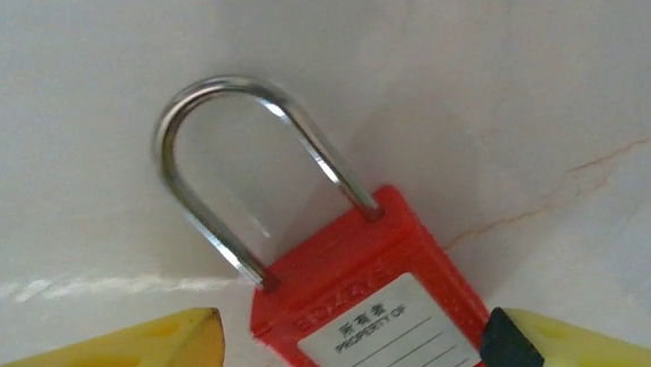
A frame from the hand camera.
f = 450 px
Question: Which direction, right or left, in the image should the red padlock be carried to place it onto the steel shackle?
Answer: Left

Question: If a pan meant to centre the steel shackle went the wrong way, which edge of the view would the steel shackle drift toward, left or right?
Answer: Left

